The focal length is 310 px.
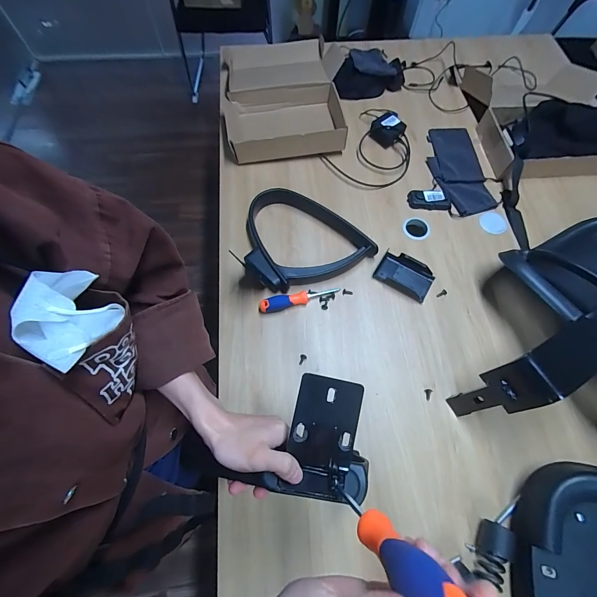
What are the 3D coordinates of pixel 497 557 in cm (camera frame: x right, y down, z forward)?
(32.4, 42.2, 50.4)

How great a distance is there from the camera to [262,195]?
79.2cm

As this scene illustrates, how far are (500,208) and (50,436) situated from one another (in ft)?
3.279

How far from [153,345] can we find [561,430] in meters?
0.793

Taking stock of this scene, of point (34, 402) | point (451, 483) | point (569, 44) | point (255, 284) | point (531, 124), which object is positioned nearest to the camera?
point (34, 402)

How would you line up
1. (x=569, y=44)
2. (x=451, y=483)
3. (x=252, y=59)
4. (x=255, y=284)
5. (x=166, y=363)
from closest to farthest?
(x=166, y=363) → (x=451, y=483) → (x=255, y=284) → (x=252, y=59) → (x=569, y=44)

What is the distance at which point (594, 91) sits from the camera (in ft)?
2.945

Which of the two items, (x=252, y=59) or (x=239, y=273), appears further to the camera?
(x=252, y=59)

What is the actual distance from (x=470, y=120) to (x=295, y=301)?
82.7 cm

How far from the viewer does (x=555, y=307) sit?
0.558 meters

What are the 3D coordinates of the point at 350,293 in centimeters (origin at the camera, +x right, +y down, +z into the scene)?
(12.2, -1.1, 71.9)

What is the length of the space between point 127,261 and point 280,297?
0.406 metres

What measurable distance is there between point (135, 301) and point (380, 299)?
522 millimetres

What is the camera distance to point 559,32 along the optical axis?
1.775 meters

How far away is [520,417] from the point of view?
0.639 metres

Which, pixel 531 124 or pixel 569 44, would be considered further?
pixel 569 44

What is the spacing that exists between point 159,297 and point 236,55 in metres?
1.063

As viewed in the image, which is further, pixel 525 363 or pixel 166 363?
pixel 525 363

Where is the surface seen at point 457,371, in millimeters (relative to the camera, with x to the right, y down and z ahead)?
(337, 155, 654)

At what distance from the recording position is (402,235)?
80.8 centimetres

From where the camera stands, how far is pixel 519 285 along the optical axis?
716mm

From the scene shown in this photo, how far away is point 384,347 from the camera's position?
67.0 cm

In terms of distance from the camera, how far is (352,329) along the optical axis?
686 mm
